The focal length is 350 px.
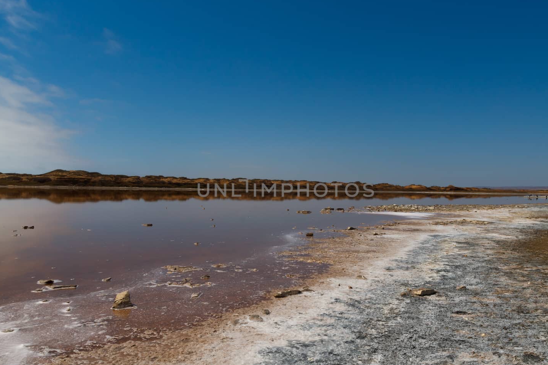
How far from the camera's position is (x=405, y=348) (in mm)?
5397

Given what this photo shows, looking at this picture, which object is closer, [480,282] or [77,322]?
[77,322]

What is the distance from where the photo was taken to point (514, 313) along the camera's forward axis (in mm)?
6818

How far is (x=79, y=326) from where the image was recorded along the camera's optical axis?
6.45 m

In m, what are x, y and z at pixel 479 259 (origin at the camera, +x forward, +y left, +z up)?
(12.04, -7.29, -2.73)

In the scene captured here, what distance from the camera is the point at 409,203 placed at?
50.5 meters

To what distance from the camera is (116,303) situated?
740 centimetres

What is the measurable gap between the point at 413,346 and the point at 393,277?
4317 millimetres

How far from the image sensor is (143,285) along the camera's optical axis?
8990 mm

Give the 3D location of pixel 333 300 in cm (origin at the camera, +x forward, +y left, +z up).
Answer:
(785, -138, -270)

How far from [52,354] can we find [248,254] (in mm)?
8274

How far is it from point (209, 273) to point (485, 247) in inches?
452

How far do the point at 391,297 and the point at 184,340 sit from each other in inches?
187

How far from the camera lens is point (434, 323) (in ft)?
21.0

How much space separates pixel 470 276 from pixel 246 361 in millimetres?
7597

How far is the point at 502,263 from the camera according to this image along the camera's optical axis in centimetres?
1129

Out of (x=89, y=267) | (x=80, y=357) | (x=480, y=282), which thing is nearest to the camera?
(x=80, y=357)

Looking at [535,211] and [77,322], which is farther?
[535,211]

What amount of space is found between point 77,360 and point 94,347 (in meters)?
0.42

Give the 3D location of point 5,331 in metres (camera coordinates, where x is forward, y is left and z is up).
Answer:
(6.15, 4.69, -2.61)

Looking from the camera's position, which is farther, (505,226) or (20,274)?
(505,226)

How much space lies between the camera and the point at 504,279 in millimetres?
9304

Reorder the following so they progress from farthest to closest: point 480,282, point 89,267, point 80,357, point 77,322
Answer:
point 89,267 → point 480,282 → point 77,322 → point 80,357
